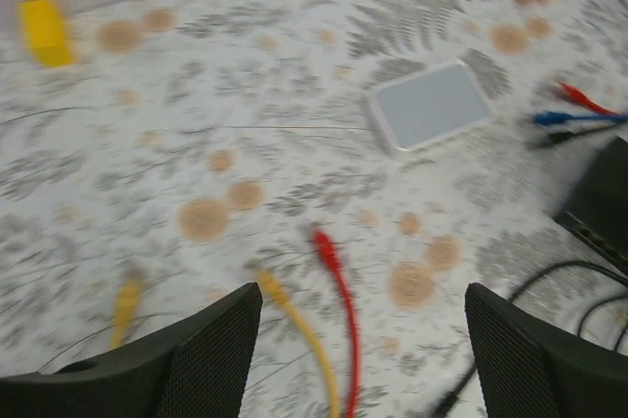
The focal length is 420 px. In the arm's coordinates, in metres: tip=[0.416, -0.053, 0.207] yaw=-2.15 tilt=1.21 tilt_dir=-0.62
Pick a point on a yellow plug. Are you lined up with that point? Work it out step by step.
Yellow plug: at (43, 31)
Spot straight below the gripper: (342, 337)
Error right in the image ≈ -0.270 m
Error up in the image ≈ 0.255 m
Image right, in the arm's axes = (cos(yaw), sin(yaw)) = (cos(-2.15), sin(-2.15)) = (-0.547, -0.837)
Image up, in the arm's axes = (-sin(yaw), cos(yaw)) = (0.837, -0.547)
Move = error right × image right + error up × image up = -0.270 × (-0.547, -0.837) + 0.255 × (0.837, -0.547) = (0.361, 0.087) m
Goal = tip + move = (0.416, -0.053) + (0.361, 0.087) = (0.777, 0.034) m
Distance to move = √(0.361² + 0.087²) = 0.371 m
Lined up (within 0.02 m)? 0.371 ≥ 0.02, so no
